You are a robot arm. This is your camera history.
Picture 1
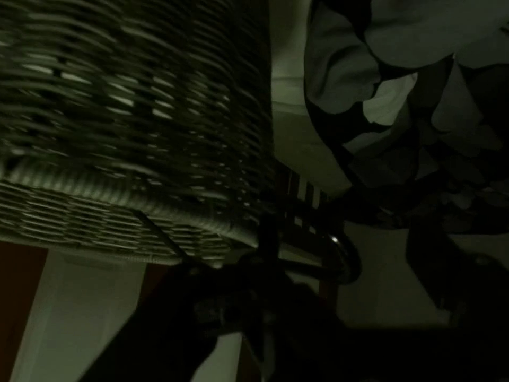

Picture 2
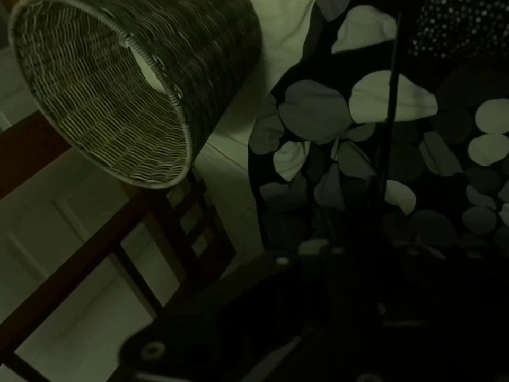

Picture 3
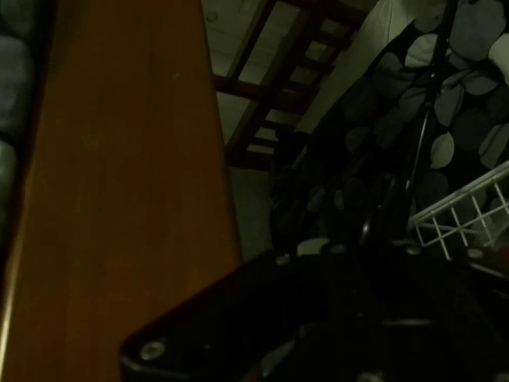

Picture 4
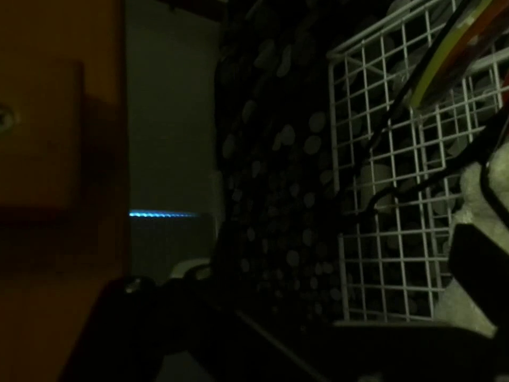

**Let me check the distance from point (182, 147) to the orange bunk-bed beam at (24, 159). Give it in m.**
1.258 m.

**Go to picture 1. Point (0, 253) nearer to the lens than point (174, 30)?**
No.

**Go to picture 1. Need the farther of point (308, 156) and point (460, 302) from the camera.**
Point (308, 156).

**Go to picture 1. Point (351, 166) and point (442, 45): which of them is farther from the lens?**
Point (351, 166).

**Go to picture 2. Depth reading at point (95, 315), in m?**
1.643 m.

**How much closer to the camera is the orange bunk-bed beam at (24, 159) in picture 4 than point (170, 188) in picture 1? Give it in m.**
0.050 m.

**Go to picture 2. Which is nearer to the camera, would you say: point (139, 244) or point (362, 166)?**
Point (362, 166).

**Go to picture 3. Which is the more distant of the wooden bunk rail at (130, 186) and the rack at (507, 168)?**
The rack.

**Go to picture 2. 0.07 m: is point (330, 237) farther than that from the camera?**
Yes.

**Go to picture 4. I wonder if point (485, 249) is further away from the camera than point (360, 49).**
No.

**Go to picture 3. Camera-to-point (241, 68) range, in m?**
1.297 m.

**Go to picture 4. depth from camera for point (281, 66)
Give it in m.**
1.069 m.

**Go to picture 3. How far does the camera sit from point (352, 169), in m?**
1.026 m.

